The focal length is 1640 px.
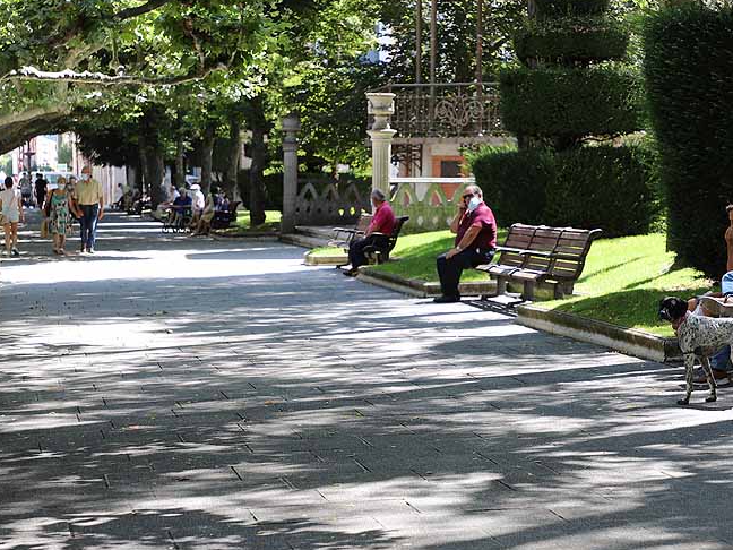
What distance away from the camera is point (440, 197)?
3583cm

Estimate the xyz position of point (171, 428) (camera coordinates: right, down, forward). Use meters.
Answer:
(-1.29, 1.02, 10.96)

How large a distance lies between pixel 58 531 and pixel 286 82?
33473 millimetres

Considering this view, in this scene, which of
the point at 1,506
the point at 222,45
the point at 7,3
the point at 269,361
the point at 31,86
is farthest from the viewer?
the point at 31,86

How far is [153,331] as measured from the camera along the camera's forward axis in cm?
1791

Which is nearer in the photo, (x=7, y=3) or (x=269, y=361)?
(x=269, y=361)

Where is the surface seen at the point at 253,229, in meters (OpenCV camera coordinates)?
(-3.19, -1.30, 46.85)

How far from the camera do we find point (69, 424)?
11208 millimetres

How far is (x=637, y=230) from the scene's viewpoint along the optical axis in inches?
1061

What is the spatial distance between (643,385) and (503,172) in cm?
1469

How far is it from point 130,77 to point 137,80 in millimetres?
206

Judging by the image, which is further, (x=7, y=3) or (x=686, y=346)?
(x=7, y=3)

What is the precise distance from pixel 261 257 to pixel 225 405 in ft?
74.7

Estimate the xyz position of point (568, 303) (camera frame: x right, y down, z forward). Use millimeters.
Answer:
(2274, 325, 18402)

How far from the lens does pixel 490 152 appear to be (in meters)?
28.3

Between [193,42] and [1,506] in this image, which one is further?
[193,42]

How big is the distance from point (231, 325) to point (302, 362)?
3.95 meters

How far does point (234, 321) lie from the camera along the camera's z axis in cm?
1898

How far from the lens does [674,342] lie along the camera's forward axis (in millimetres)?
14145

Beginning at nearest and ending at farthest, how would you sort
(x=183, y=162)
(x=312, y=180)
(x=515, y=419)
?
(x=515, y=419)
(x=312, y=180)
(x=183, y=162)

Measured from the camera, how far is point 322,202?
5130 centimetres

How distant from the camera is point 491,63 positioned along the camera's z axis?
47658 millimetres

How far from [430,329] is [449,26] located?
1301 inches
